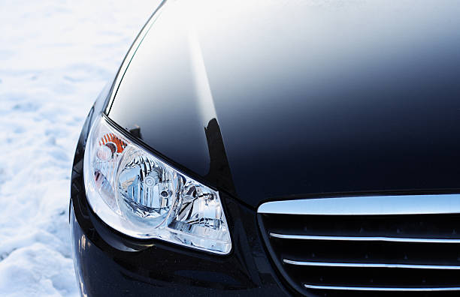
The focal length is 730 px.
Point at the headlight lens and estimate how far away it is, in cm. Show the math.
Pixel: (150, 194)
Endpoints: (86, 152), (230, 247)
Apparent span = √((230 - 86)² + (247 - 152)²) = 173 px
Real span ≈ 45.0 cm
Depth = focal length × real span / apparent span = 730 × 45.0 / 173 = 189.9 cm
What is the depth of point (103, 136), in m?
2.065
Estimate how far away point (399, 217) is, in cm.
176.4
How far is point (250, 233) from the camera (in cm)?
181.0
